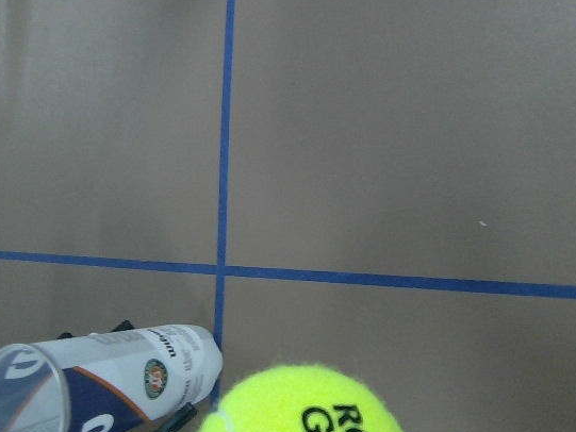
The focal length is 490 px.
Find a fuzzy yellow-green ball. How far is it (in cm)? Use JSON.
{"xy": [289, 413], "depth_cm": 12.9}
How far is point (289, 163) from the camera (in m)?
0.48
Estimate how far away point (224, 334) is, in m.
0.49
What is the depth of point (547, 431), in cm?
36.7
